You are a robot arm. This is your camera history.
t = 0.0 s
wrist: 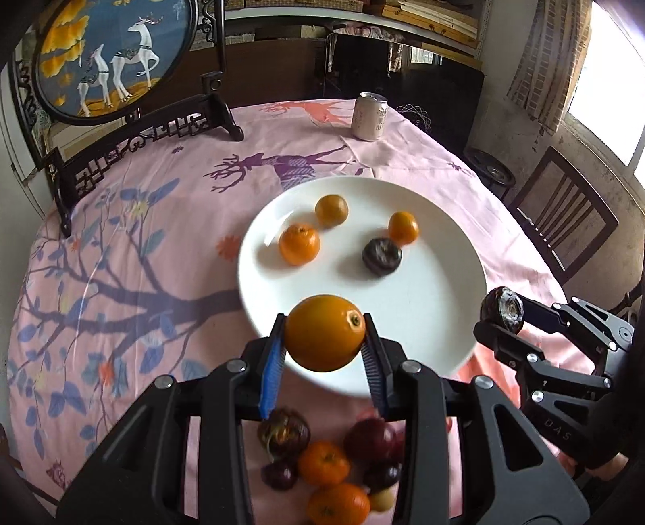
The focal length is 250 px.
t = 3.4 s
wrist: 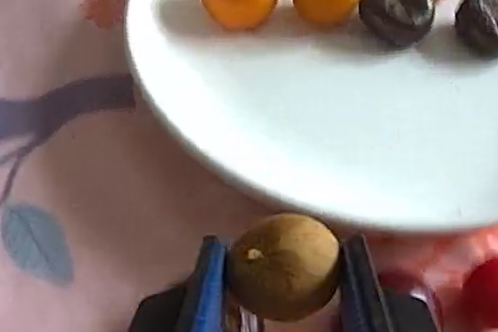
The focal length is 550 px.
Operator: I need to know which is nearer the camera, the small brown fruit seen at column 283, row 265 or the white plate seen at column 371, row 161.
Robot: The small brown fruit is closer to the camera.
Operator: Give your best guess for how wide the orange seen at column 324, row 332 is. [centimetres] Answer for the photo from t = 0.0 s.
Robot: 3.4 centimeters, roughly.
